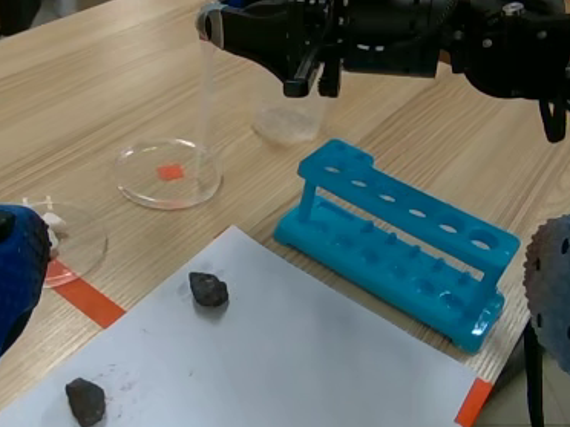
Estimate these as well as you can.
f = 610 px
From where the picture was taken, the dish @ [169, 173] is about 0.509 m away.
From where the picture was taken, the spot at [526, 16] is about 0.345 m away.
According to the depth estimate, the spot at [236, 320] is 0.401 m from the camera.
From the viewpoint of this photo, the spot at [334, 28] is 0.375 m away.
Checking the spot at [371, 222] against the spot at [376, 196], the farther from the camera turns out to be the spot at [371, 222].
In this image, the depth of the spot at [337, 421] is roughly 0.356 m.
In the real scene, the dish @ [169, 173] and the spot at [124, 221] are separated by 0.071 m, point to point.
